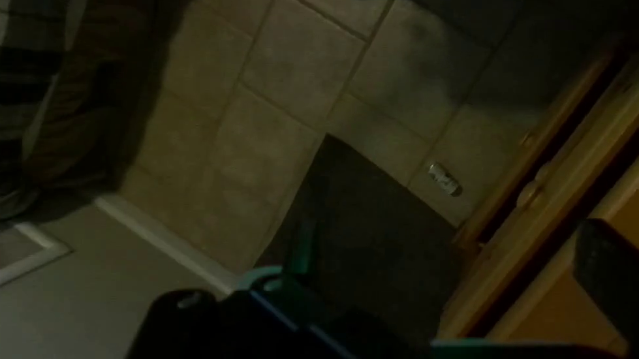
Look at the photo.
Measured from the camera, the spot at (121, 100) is 1.656 metres away.
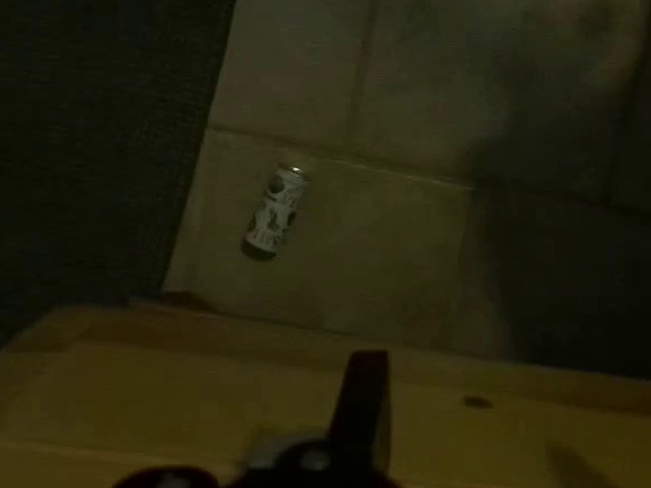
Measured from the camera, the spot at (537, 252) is 0.913 metres away.
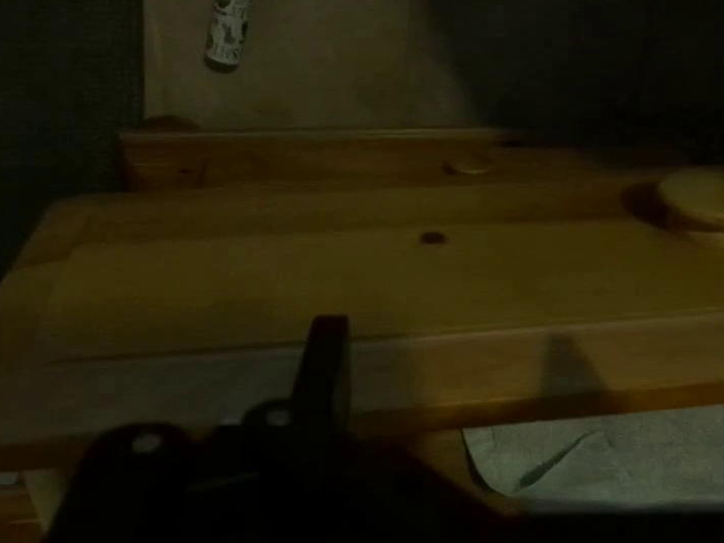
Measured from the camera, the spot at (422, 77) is 0.917 metres away.
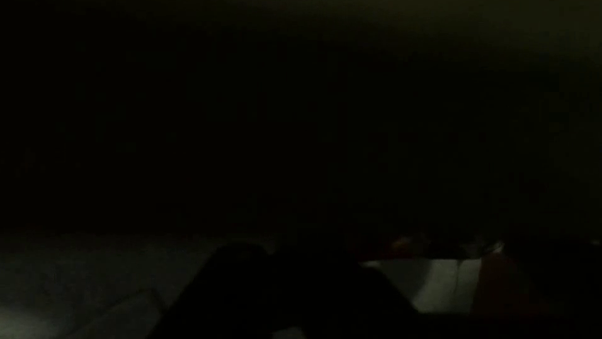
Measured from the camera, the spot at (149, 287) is 0.196 metres away.
